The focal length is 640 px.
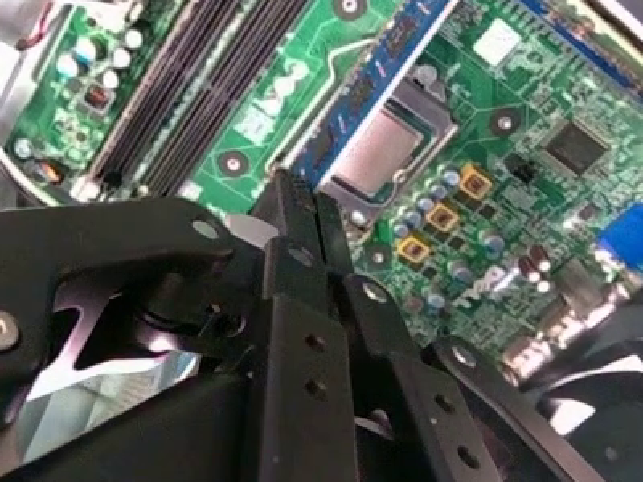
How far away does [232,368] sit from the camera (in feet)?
0.321

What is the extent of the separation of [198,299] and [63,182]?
17.2 centimetres

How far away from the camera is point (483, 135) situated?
10.08 inches

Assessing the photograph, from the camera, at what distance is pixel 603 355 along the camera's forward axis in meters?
0.241

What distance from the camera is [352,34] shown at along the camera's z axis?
234 millimetres

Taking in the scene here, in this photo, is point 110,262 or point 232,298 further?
point 232,298

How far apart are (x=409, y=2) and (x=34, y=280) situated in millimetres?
137

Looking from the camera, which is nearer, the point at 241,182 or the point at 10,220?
the point at 10,220

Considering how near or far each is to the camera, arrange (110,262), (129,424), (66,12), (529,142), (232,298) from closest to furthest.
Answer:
(129,424), (110,262), (232,298), (66,12), (529,142)

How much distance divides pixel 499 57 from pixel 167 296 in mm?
178

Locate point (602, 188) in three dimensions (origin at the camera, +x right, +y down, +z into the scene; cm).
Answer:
(11.2, -2.1, 27.0)

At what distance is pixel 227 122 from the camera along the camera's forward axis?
247 millimetres

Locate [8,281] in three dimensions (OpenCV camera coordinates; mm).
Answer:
(-40, 5, 78)

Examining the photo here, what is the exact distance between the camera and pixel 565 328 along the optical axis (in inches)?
11.66

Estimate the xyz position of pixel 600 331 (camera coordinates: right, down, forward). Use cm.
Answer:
(10.0, 3.3, 24.0)

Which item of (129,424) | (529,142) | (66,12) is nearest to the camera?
(129,424)

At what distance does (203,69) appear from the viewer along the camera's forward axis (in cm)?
23.6

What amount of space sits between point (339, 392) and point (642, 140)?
218 millimetres

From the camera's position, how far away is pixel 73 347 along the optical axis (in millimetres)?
96

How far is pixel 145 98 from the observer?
0.234 metres

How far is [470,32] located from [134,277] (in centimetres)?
17.8

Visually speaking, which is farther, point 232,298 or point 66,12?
point 66,12
